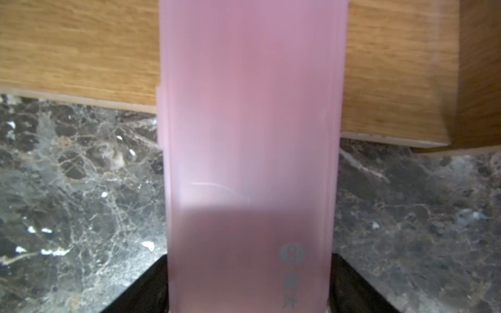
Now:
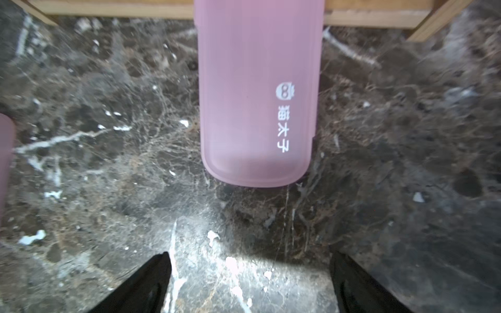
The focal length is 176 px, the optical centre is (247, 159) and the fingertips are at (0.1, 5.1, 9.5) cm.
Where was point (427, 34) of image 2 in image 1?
[439, 154]
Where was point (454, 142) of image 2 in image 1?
[468, 270]
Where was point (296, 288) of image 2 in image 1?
out of view
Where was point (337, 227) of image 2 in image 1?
out of view
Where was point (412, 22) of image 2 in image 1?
[426, 146]
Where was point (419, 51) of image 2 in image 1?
[427, 165]
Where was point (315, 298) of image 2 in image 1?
out of view
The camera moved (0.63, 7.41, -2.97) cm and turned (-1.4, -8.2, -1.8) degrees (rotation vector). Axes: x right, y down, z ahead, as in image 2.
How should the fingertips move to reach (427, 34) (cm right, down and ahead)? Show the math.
Match in image 1: (439, 154)
Lens distortion: small
With the camera's turn undone = (439, 154) rotated by (1.4, 8.2, 1.8) degrees = (505, 156)
Disparity in y = 156 - 34 = 122 px
Pixels from centre = 156 - 159 = -3 px
Depth = (focal length * move down - pixels from centre * move ahead) / disparity = (176 * 7.41 - (-3) * (-2.97)) / 122 = (1304.16 - 8.91) / 122 = 1295.25 / 122 = 10.6 cm
Right of the camera: about 10.9 cm
Down from the camera: about -7.1 cm
From the fingertips = (right, down, depth) - fingertips = (10.9, -7.1, 10.6) - (0.1, 5.1, 9.5) = (10.8, -12.2, 1.1) cm
Is that point where the fingertips would close? no
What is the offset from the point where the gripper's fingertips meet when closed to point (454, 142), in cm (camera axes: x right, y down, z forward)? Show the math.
Match in image 1: (468, 270)
Lens distortion: small
With the camera's turn undone = (468, 270) rotated by (1.4, 8.2, 1.8) degrees = (538, 297)
Disparity in y = 297 - 142 = 155 px
Pixels from centre = 297 - 159 = 138 px
Depth = (focal length * move down - pixels from centre * move ahead) / disparity = (176 * 7.41 - 138 * (-2.97)) / 155 = (1304.16 - (-409.86)) / 155 = 1714.02 / 155 = 11.1 cm
Right of the camera = (x - centre x) * depth / focal length = (454 - 247) * 11.1 / 176 = 13.1 cm
Down from the camera = (y - centre y) * depth / focal length = (142 - 159) * 11.1 / 176 = -1.1 cm
From the fingertips = (right, down, depth) - fingertips = (13.1, -1.1, 11.1) - (0.1, 5.1, 9.5) = (13.0, -6.2, 1.6) cm
Is that point where the fingertips would close? no
